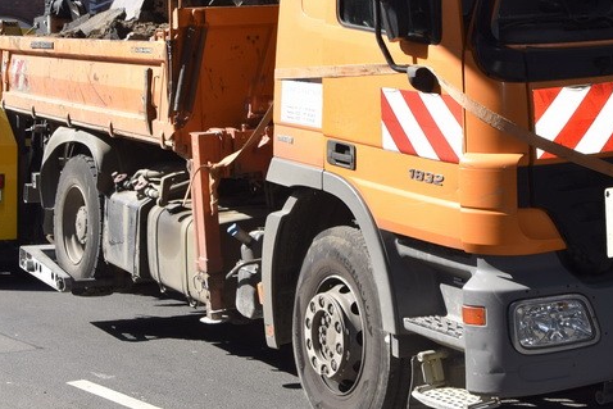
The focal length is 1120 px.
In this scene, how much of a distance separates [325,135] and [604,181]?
56.2 inches

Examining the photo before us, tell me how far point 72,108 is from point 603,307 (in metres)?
5.00

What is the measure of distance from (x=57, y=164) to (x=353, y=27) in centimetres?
438

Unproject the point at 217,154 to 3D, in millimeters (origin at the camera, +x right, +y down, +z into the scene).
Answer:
(-499, -281, 6283)

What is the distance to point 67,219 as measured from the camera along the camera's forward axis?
27.9ft

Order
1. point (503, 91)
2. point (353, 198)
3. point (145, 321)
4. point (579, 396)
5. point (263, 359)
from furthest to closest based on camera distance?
point (145, 321), point (263, 359), point (579, 396), point (353, 198), point (503, 91)

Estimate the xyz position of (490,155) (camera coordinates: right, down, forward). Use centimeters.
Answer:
(69, -18, 422)

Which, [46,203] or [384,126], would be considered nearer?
[384,126]

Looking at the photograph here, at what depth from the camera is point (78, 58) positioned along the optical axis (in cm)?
801

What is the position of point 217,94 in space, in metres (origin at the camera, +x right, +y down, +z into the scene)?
(-0.51, -0.63, 6.43)

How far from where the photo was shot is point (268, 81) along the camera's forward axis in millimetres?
6410

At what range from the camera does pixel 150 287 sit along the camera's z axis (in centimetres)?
952

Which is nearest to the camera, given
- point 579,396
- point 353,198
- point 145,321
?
point 353,198

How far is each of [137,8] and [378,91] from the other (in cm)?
330

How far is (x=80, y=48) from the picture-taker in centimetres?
798

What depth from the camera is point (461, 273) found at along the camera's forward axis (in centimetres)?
452

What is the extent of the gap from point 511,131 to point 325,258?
4.46 feet

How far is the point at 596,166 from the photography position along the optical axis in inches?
169

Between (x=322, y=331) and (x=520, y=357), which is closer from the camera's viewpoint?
(x=520, y=357)

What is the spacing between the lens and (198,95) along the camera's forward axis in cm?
642

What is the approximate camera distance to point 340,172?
512cm

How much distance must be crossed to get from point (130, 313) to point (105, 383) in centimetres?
231
